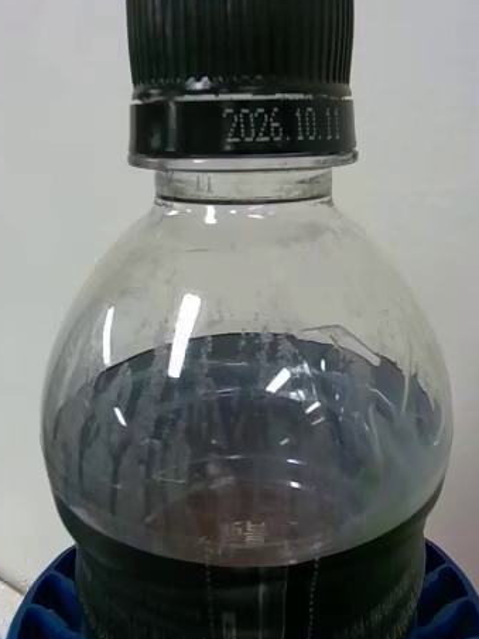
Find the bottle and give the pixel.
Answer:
[246,468]

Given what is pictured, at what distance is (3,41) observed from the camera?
0.28 m

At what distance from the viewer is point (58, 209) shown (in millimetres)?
300

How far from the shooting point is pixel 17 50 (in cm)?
27.4

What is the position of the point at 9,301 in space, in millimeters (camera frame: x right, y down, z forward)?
(-150, -11, 365)

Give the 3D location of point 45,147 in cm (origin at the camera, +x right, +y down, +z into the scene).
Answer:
(-9.8, -8.7, 28.8)

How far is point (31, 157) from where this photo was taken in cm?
29.8

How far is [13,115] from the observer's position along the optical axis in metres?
0.29

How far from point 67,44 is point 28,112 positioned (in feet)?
0.15

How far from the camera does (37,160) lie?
0.29 metres

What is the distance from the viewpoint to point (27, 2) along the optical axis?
0.851 feet

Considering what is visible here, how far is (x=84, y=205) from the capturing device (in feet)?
0.94
